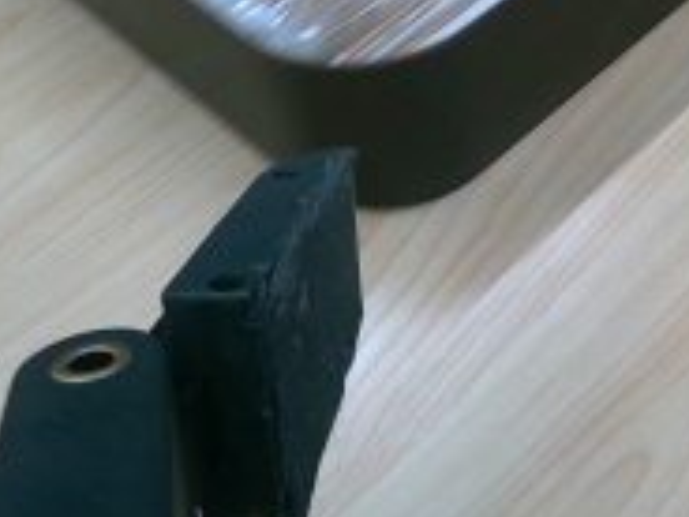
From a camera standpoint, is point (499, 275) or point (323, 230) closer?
point (323, 230)

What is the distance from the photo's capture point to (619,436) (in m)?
0.207

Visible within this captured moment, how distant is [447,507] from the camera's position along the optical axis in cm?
20.7

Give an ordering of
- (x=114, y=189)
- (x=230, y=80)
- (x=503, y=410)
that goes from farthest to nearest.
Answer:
(x=114, y=189)
(x=230, y=80)
(x=503, y=410)

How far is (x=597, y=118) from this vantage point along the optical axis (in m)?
0.269

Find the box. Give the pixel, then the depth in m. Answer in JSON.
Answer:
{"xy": [473, 99], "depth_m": 0.235}

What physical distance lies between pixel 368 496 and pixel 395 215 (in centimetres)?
8.9

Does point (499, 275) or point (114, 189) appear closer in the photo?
point (499, 275)

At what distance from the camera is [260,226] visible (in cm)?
9.2

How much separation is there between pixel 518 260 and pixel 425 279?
2.9 centimetres

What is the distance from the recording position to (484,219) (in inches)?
9.98

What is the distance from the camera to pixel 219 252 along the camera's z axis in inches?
3.45

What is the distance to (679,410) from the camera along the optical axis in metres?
0.208

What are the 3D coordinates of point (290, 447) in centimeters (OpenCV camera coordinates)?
(-0.5, 1.9, 8.5)

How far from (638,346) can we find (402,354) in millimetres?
67

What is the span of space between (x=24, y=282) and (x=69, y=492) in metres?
0.221

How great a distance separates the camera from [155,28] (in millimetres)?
283

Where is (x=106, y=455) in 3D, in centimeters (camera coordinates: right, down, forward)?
(-1.8, 1.5, 6.8)
